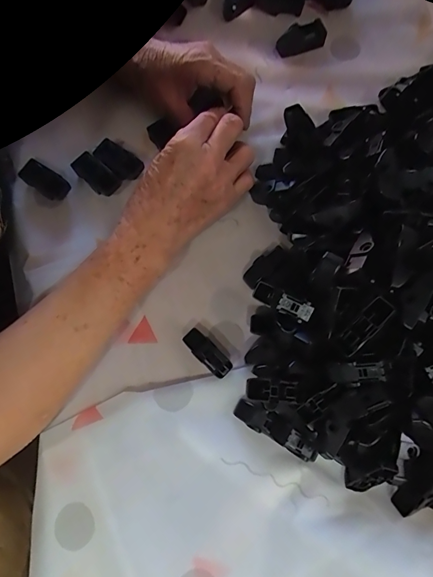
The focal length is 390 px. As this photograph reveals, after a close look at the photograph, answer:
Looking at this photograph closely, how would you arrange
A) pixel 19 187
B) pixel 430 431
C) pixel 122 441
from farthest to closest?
pixel 19 187 → pixel 122 441 → pixel 430 431

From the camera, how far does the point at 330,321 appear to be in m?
0.289

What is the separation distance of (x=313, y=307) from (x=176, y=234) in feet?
0.421

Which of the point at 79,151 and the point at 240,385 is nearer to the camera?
the point at 240,385

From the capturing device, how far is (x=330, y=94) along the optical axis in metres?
0.411

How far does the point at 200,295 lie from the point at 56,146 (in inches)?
8.34

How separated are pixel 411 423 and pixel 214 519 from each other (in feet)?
0.529

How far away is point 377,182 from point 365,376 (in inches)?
5.92

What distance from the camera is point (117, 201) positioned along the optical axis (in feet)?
1.228

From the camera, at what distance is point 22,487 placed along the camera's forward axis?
20.08 inches

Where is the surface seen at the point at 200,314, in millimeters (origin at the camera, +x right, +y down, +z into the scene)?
(-15, 24, 353)

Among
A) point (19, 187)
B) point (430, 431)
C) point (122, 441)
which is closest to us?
point (430, 431)

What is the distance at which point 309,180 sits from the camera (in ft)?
1.118

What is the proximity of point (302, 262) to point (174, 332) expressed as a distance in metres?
0.129

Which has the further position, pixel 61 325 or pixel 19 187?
pixel 19 187

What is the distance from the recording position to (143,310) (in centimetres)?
35.4

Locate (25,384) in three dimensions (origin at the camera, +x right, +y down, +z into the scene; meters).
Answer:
(-0.139, 0.070, 0.281)

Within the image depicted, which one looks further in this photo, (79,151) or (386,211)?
(79,151)

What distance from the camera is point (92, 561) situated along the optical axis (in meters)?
0.283

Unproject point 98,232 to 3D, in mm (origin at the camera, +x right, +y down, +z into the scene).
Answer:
(-112, -53, 367)

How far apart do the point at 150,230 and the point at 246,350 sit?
13.2 centimetres

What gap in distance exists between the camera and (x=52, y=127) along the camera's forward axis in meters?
0.389

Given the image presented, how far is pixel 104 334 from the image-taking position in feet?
1.024
